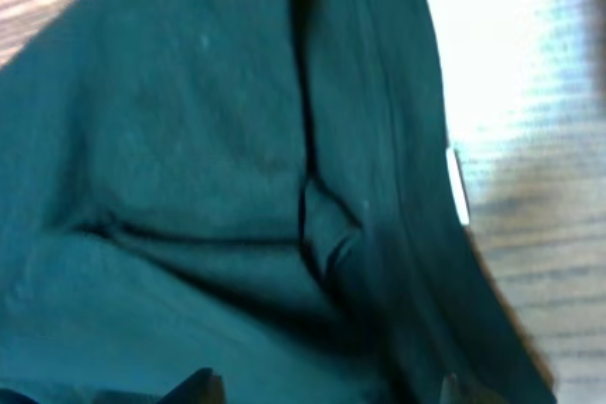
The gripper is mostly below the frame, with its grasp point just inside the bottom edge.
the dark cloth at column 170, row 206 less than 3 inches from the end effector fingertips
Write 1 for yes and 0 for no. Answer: 0
